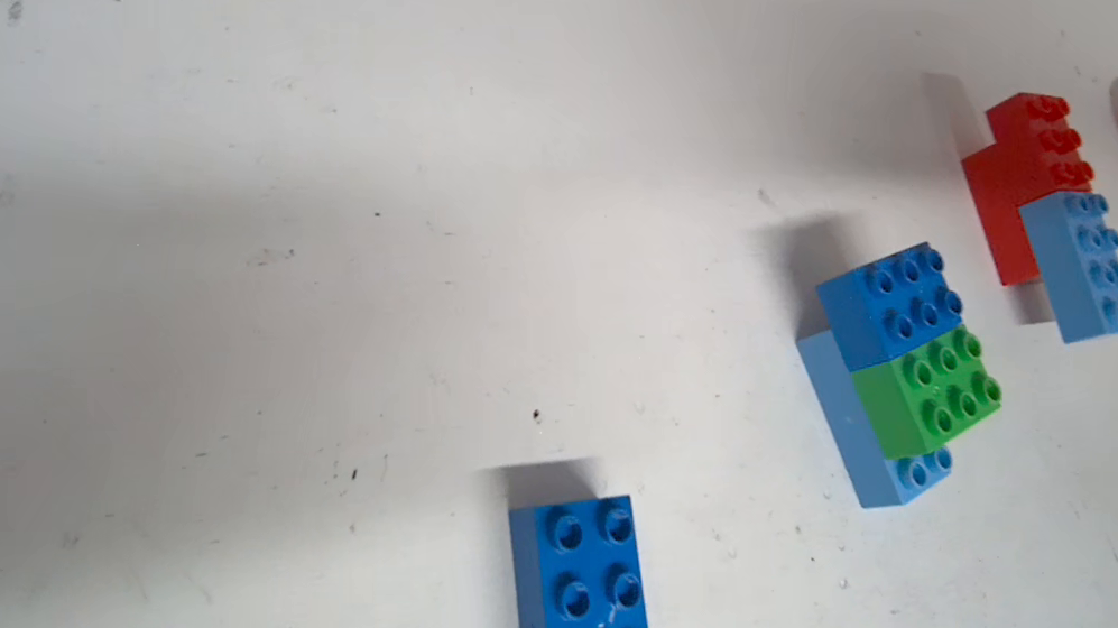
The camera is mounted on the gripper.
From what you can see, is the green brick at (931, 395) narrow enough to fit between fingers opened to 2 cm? No.
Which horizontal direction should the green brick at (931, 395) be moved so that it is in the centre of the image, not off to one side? left
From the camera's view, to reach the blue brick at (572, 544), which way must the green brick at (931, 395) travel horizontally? left
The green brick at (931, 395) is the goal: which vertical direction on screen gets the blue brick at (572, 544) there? up
